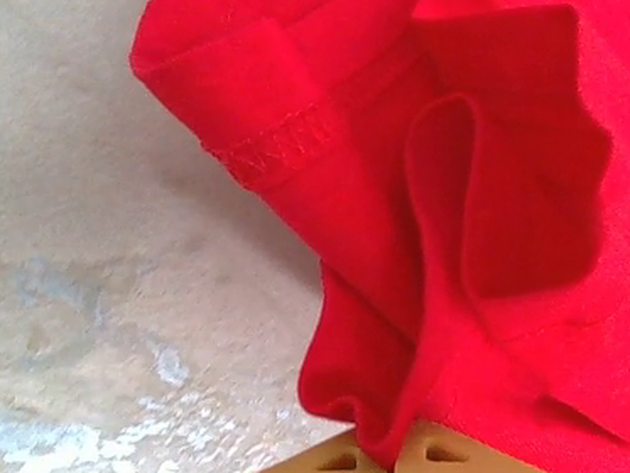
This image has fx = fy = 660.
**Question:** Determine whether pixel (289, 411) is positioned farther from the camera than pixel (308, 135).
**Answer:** yes

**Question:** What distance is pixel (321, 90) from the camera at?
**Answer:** 12.7 centimetres

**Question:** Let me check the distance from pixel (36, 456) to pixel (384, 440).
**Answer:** 8.2 centimetres

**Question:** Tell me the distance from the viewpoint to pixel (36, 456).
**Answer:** 13.4 centimetres

